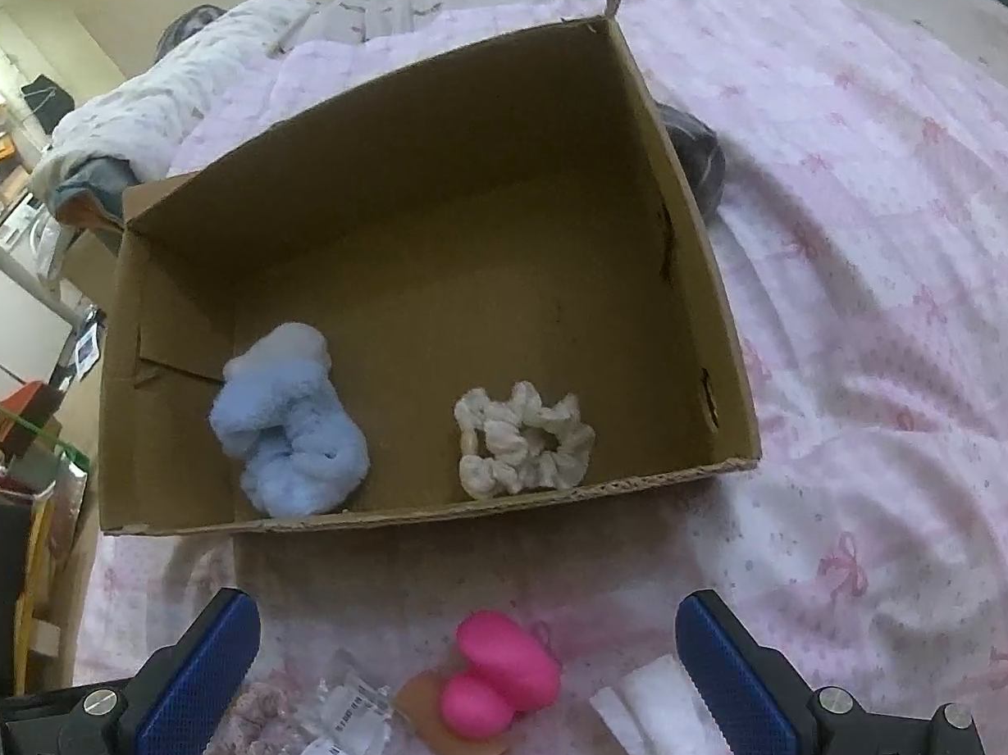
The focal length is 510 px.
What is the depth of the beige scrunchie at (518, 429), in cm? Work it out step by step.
Physical span: about 6.0 cm
Edges: (460, 446), (591, 428)
Span in pixels = sqrt((591 - 460)^2 + (446 - 428)^2) = 132 px
Depth = focal length * physical span / span in pixels = 510 * 6.0 / 132 = 23.2 cm
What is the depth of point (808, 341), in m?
0.22
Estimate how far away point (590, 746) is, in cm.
16.6
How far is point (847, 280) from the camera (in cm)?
20.4
